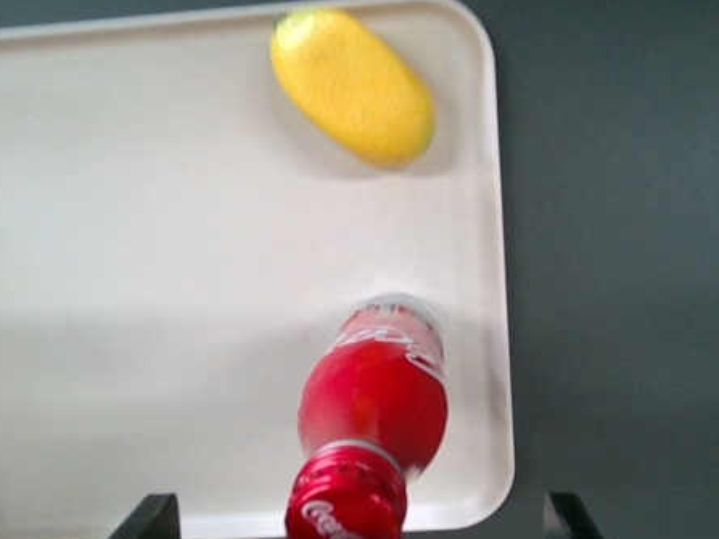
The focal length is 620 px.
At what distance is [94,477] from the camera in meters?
0.34

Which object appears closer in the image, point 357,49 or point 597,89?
point 357,49

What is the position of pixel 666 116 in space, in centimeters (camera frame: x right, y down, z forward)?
(15.0, -7.5, 29.6)

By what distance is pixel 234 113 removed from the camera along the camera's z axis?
1.023 feet

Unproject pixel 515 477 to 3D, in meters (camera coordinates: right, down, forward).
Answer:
(0.083, 0.111, 0.323)

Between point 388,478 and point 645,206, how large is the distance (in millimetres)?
221

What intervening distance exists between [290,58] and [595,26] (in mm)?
148

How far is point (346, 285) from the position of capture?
31.7cm

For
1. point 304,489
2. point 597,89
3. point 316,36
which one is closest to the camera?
point 304,489

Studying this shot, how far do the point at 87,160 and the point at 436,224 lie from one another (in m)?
0.18

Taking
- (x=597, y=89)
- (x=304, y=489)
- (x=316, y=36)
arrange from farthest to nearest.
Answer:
1. (x=597, y=89)
2. (x=316, y=36)
3. (x=304, y=489)

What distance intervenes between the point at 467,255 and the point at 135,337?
17.7 cm

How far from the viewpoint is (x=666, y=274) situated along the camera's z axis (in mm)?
304

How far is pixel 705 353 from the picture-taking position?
307 mm

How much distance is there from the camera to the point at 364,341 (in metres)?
0.22

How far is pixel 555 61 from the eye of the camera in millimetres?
298

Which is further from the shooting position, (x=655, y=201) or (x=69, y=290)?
(x=69, y=290)

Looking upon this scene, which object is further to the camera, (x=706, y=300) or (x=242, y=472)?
(x=242, y=472)

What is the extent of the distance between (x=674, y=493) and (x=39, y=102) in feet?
1.26

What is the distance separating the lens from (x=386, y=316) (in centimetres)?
27.2

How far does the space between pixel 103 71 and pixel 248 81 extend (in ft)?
0.24

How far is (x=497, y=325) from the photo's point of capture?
0.31m

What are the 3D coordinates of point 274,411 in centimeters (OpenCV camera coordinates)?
(-4.5, 7.5, 32.8)
